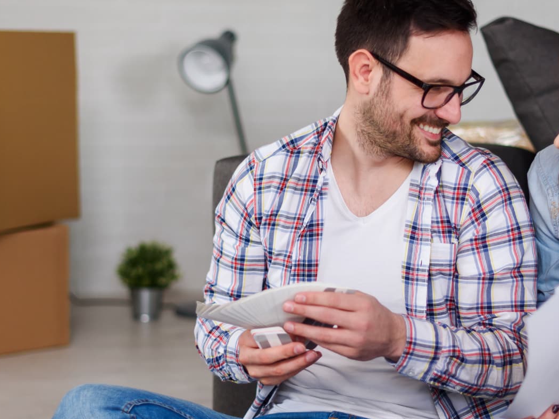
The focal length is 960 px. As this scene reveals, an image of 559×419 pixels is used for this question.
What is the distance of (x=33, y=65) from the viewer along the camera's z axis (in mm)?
2857

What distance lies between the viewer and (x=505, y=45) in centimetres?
201

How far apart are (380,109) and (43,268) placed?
5.91 feet

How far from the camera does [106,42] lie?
11.6ft

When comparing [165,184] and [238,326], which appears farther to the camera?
[165,184]

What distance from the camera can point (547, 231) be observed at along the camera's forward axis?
1.46 meters

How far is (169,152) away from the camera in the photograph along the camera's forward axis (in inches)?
143

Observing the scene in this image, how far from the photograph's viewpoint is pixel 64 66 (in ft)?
9.65

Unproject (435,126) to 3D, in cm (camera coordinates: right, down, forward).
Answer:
(23, -12, 142)

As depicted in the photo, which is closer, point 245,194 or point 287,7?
point 245,194

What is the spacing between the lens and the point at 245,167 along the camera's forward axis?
1.50m

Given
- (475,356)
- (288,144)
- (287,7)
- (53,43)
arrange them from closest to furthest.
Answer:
(475,356) < (288,144) < (53,43) < (287,7)

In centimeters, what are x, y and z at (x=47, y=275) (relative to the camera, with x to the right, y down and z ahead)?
(-71, 20, 298)

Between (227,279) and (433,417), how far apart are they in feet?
1.20

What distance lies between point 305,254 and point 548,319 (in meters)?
0.47

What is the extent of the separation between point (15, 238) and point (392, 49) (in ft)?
5.87

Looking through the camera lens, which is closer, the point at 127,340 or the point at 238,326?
the point at 238,326

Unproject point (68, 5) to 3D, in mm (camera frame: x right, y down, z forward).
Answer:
(-759, -738, 3471)

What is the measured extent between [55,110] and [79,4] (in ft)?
2.30

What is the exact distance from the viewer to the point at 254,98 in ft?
12.1

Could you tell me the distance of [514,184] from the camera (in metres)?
1.41

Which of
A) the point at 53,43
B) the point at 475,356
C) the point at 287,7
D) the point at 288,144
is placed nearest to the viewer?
the point at 475,356

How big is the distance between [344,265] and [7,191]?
1663 millimetres
